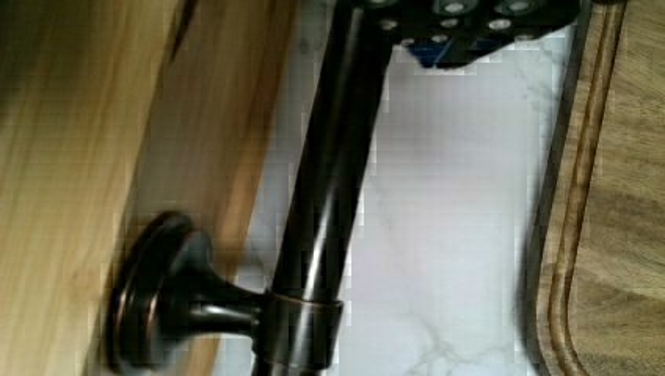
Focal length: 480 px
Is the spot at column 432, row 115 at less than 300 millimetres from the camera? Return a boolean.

True

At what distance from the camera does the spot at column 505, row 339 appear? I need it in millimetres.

That's 222 millimetres.

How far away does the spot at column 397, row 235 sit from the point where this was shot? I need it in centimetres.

About 23.1 centimetres.

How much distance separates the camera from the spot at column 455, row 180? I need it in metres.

About 0.231 metres.

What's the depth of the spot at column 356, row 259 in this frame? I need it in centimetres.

Around 23.0 centimetres.

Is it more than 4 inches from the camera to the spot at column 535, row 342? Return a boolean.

True

